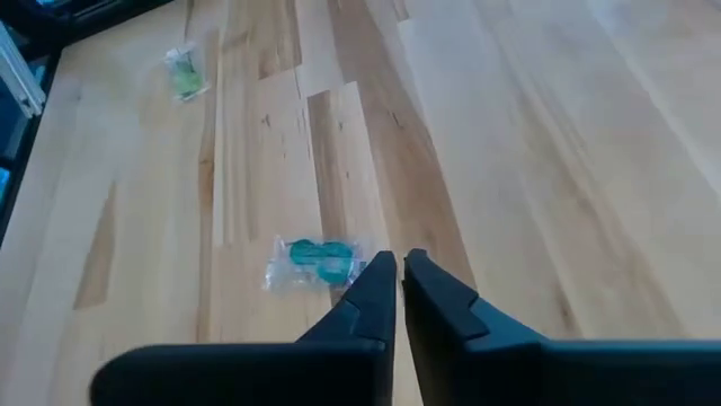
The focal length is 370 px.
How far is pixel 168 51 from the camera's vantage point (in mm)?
391

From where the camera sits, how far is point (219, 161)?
305mm

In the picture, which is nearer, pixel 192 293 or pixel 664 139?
pixel 664 139

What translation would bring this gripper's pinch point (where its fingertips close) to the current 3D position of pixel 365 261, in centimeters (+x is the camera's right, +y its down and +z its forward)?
(-1.2, 1.8, 12.4)

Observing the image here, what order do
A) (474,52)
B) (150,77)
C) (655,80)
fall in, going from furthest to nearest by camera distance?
(150,77) → (474,52) → (655,80)

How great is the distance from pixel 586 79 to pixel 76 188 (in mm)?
439

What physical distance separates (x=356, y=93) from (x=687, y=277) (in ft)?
0.783

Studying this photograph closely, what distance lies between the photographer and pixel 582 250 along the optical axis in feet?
0.659

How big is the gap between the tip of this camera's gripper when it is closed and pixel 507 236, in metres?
0.128

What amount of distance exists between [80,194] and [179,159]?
10.9 centimetres

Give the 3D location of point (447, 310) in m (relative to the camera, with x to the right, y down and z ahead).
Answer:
(0.015, 0.020, 0.068)

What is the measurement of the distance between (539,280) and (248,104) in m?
0.268

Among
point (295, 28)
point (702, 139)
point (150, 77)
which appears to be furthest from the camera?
point (150, 77)

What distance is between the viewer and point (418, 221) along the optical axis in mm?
235

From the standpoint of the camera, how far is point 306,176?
0.273m

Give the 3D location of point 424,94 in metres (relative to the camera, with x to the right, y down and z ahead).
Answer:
(0.042, -0.082, 0.274)

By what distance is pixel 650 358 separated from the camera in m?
0.035

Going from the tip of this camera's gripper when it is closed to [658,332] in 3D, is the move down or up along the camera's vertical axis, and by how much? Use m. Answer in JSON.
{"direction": "down", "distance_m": 0.044}

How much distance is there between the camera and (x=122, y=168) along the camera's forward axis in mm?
336

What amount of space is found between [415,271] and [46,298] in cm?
35.0

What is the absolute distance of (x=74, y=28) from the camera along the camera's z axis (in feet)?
1.460

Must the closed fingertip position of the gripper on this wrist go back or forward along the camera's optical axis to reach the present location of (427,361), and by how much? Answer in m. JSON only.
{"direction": "back", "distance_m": 0.033}

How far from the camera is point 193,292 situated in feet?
0.854

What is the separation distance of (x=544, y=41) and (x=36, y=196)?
0.475 meters

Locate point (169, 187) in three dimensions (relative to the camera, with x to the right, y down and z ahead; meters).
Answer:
(-0.168, -0.013, 0.309)
